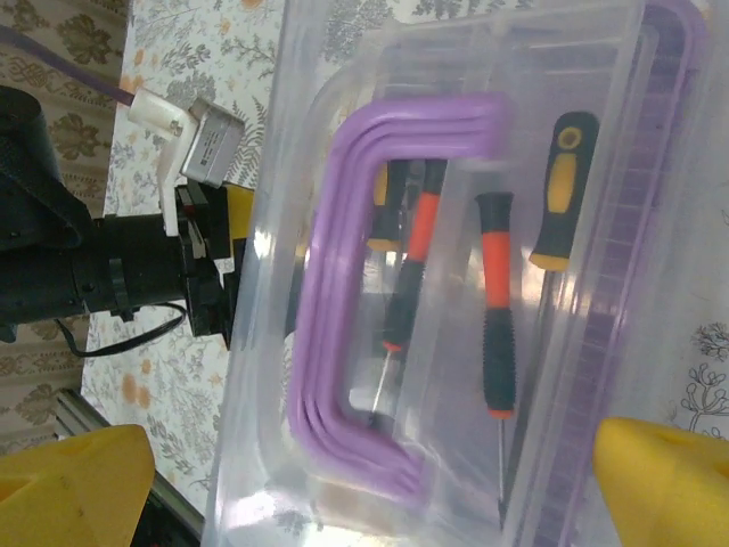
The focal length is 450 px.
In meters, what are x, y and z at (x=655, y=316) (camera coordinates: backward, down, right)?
(-0.232, 0.023, 0.151)

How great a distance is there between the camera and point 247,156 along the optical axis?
1.441 feet

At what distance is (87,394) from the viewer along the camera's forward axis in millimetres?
654

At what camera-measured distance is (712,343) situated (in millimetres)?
219

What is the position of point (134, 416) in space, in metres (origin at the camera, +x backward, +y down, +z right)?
(-0.565, 0.184, -0.298)

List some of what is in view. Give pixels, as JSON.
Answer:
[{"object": "screwdrivers", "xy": [497, 331]}, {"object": "handle", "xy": [325, 320]}]

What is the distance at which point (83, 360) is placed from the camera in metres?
0.740

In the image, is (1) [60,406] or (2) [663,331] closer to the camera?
(2) [663,331]

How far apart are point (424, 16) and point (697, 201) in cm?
22.0

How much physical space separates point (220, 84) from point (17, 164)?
31.4 centimetres

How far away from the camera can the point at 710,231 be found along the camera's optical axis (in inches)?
8.64

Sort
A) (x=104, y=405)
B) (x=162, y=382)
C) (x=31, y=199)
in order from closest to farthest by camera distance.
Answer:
(x=31, y=199)
(x=162, y=382)
(x=104, y=405)

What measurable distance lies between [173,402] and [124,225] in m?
0.315

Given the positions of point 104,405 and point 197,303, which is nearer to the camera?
point 197,303

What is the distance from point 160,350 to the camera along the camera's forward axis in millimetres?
532

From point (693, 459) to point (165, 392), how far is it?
54.9 cm

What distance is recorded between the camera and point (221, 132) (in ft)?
0.774

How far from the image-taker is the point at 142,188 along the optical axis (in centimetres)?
56.6
